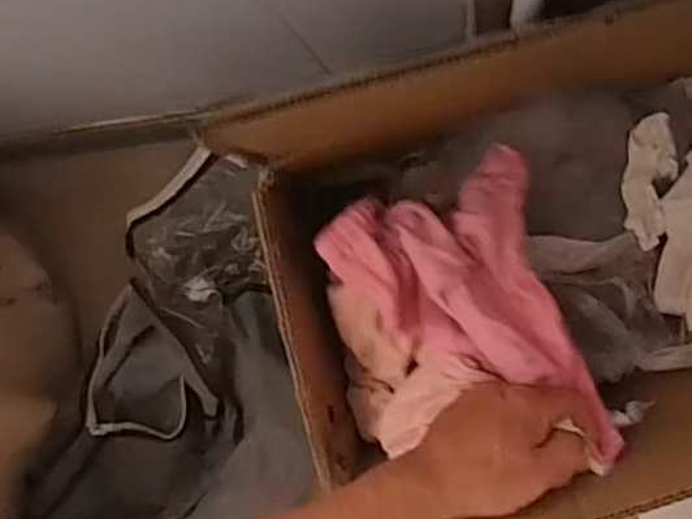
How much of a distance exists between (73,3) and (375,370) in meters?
0.45

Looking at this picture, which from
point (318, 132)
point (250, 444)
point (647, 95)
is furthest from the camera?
point (250, 444)

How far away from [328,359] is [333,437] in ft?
0.21

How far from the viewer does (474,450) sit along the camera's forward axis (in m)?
0.36

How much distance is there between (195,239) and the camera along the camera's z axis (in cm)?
74.8

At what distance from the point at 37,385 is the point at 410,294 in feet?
1.57

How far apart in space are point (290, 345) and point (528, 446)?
0.592 feet

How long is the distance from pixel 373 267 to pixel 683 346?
0.758 ft

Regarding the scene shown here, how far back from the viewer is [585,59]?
50.2 cm

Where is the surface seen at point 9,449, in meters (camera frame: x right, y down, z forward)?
(-0.323, 0.186, 0.757)

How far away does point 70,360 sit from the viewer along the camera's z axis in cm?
83.9

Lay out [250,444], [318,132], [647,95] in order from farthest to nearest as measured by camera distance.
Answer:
[250,444] > [647,95] > [318,132]

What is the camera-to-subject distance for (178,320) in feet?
2.30

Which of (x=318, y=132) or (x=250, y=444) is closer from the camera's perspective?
(x=318, y=132)

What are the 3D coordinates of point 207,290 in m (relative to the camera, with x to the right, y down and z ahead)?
(-0.129, 0.031, 0.728)

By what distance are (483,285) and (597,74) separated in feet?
0.59

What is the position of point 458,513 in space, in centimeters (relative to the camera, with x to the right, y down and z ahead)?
(5.5, 12.2, 34.8)

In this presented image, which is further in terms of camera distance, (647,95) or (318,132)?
(647,95)

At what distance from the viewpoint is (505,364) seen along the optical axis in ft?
1.43

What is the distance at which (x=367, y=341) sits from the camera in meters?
0.51

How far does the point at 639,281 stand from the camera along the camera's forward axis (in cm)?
51.4
